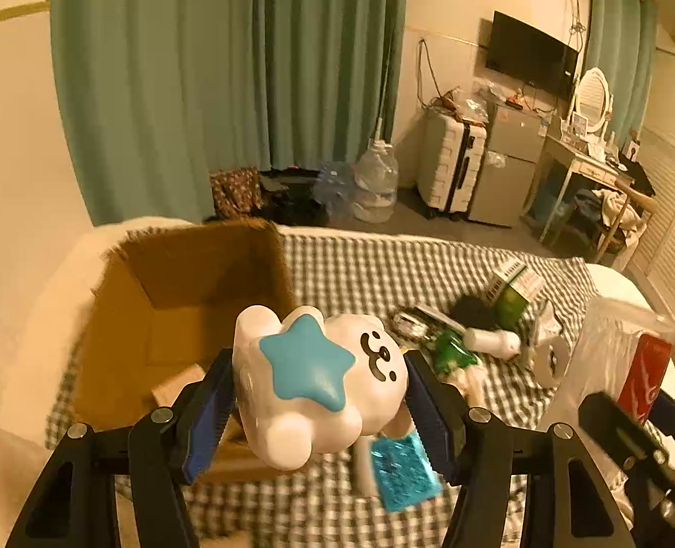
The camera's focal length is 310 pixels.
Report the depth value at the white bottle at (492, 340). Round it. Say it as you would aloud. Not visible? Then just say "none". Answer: forty centimetres
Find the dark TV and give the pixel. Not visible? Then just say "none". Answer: (529, 56)
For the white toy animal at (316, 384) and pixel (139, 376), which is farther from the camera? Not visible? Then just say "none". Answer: pixel (139, 376)
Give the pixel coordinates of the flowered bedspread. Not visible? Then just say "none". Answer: none
